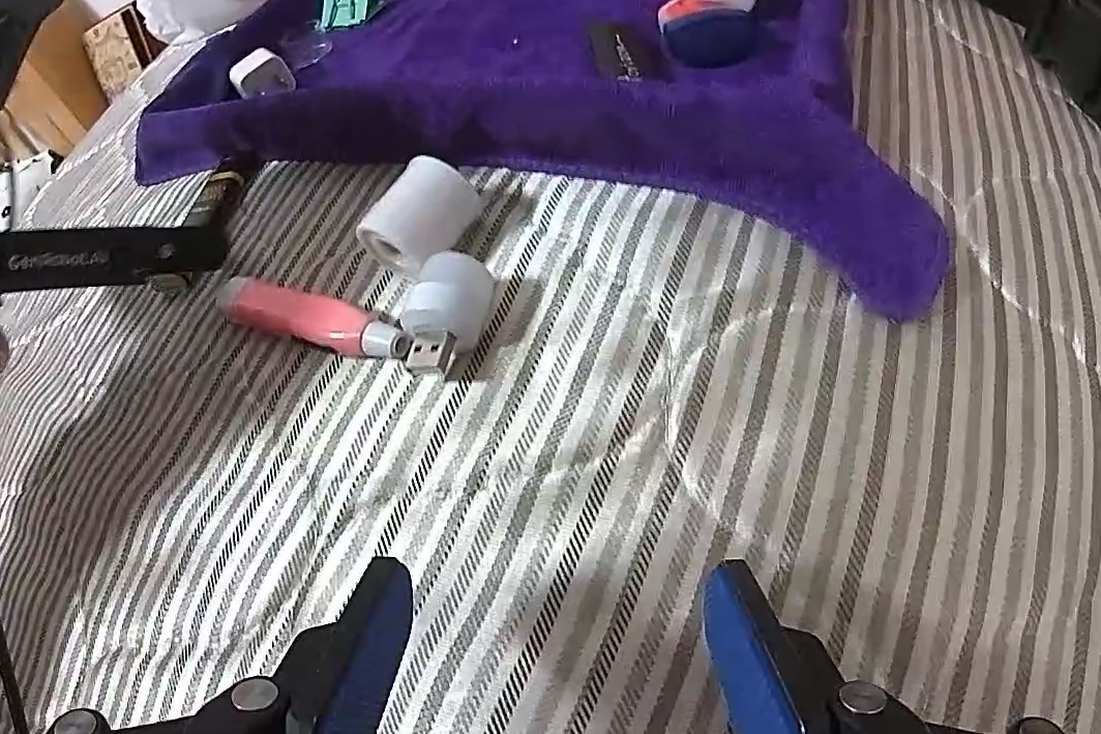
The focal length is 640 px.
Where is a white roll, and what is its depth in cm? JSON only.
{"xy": [427, 207], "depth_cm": 18.5}
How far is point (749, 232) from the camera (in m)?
0.179
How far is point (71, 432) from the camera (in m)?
0.214
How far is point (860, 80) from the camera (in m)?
0.207
